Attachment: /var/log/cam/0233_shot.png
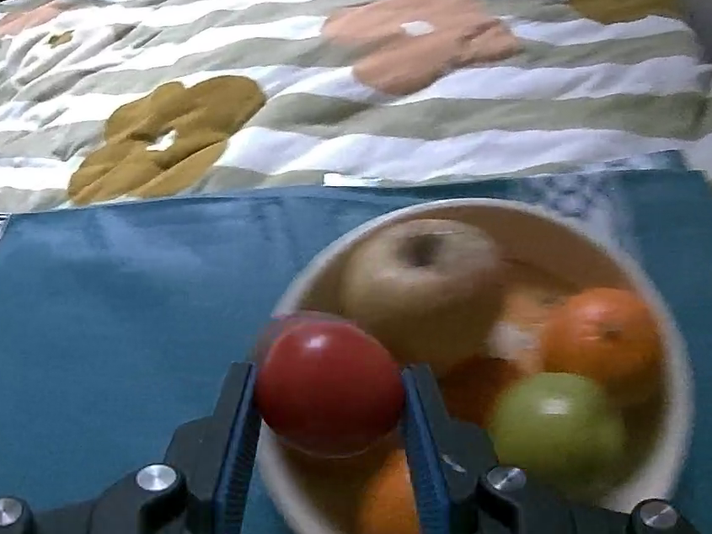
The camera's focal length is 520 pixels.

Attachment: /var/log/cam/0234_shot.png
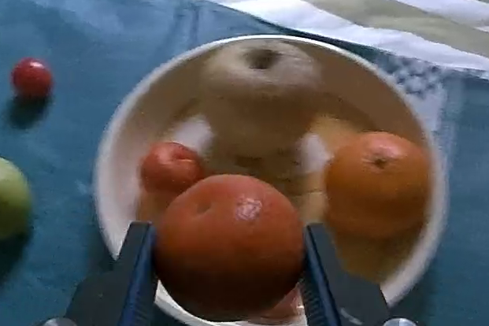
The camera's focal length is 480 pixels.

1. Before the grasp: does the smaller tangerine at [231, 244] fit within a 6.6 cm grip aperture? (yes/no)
yes
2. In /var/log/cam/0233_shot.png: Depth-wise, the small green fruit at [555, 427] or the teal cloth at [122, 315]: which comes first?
the small green fruit
